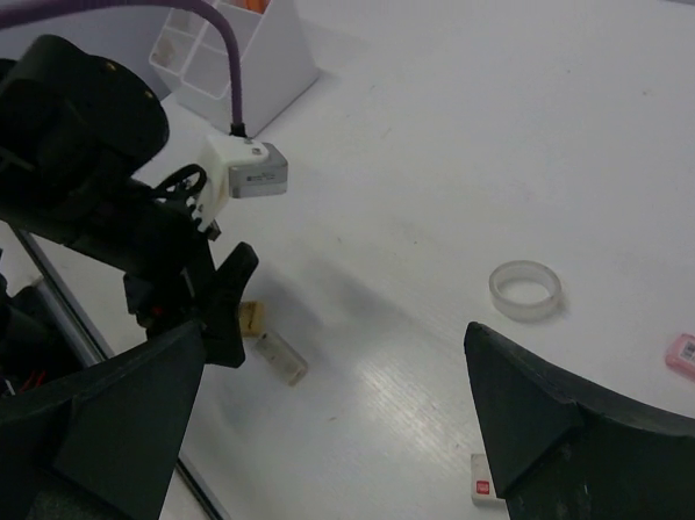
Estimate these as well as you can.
Prompt: Which way, and how far, should the hand shift sideways to be centered on the pink marker @ (x=690, y=354)?
(A) left: 23.8 centimetres
(B) right: 23.8 centimetres
Response: (B)

Prompt: How far off are the gripper fingertips from the small white eraser @ (x=484, y=492)?
(A) 11.6 centimetres
(B) 21.8 centimetres
Response: (B)

Prompt: Along the approach axis only, how far from the fingertips to the pink marker @ (x=690, y=354)?
(A) 7.8 centimetres
(B) 3.7 centimetres
(C) 0.8 centimetres
(D) 1.7 centimetres
Response: (A)

